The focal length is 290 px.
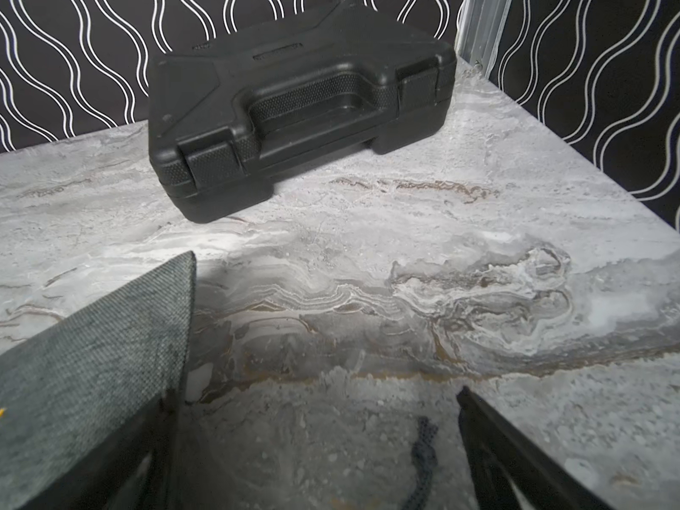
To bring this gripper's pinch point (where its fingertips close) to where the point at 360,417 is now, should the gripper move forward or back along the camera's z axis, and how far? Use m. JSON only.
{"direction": "forward", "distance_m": 0.043}

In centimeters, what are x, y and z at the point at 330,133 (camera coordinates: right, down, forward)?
(-0.8, -8.5, 21.1)

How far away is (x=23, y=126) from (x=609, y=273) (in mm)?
616

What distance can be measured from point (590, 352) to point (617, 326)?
2.3 centimetres

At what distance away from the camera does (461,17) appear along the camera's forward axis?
1.176 feet

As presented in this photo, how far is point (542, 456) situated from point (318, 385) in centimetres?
10.1

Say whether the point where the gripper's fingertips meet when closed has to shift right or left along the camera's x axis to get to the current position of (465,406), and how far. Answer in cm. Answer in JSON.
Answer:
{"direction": "right", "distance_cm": 4.6}

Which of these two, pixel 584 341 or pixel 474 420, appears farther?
pixel 584 341

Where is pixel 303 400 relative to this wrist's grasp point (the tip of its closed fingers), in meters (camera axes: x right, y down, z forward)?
(-0.013, 0.019, 0.048)

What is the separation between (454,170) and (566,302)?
119mm

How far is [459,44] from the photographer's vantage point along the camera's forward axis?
0.375 m

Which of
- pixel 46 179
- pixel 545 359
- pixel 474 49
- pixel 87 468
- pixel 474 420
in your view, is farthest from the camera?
pixel 474 49

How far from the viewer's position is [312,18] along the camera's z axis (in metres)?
0.289

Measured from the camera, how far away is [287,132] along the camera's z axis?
0.689ft

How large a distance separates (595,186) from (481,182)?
0.076 metres

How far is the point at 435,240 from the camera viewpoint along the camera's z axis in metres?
0.198

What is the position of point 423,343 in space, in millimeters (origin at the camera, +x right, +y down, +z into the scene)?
(44, 44, 158)

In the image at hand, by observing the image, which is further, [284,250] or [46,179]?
[46,179]

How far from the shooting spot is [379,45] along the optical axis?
0.234 m

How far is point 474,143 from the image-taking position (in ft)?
0.851

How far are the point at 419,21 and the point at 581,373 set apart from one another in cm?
39.3

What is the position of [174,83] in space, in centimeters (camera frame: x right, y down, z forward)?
(-14.0, -13.4, 22.7)

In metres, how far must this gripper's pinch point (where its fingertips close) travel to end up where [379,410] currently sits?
0.055

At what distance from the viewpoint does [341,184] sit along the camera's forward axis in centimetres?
23.9

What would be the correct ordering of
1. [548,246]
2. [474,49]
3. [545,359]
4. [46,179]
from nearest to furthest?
[545,359]
[548,246]
[46,179]
[474,49]

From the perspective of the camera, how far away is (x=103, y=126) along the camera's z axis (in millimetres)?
360

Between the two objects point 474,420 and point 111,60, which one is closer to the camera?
point 474,420
